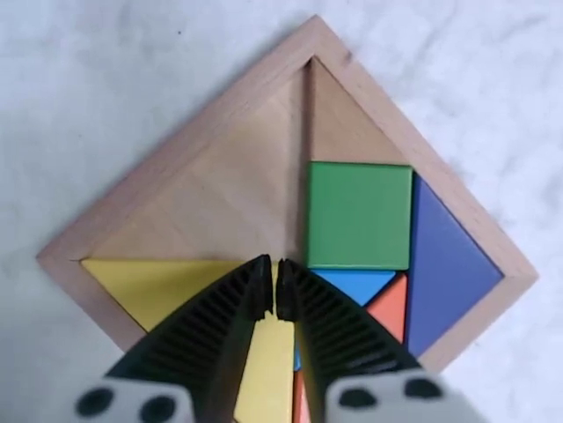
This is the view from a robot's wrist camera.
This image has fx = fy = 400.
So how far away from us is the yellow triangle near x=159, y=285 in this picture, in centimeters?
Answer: ~13.2 cm
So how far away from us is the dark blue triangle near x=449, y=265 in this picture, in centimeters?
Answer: ~13.6 cm
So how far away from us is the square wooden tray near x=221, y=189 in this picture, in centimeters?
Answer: ~13.4 cm
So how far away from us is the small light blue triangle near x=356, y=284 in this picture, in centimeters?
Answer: ~13.3 cm
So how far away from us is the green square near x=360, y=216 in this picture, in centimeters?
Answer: ~13.2 cm
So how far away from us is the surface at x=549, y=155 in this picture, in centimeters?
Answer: ~14.8 cm
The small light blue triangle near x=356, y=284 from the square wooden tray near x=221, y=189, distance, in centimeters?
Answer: ~5.6 cm
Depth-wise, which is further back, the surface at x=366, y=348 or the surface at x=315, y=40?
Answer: The surface at x=315, y=40
